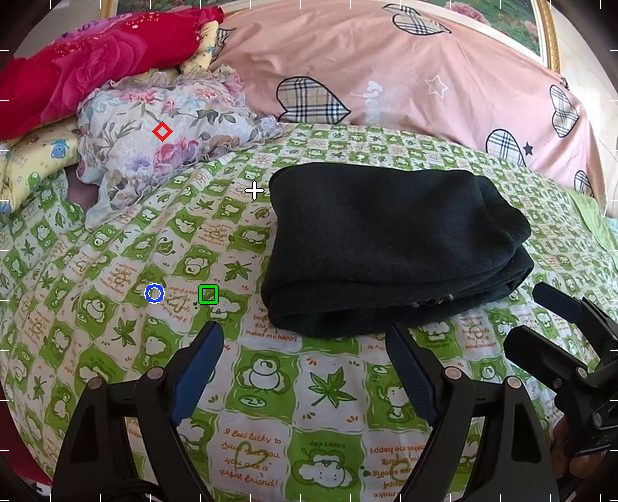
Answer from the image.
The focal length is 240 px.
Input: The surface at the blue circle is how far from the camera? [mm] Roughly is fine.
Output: around 162 millimeters
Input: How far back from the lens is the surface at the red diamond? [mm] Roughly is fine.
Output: around 304 millimeters
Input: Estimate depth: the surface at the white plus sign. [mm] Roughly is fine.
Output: around 310 millimeters
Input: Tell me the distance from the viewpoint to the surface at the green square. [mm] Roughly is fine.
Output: around 175 millimeters
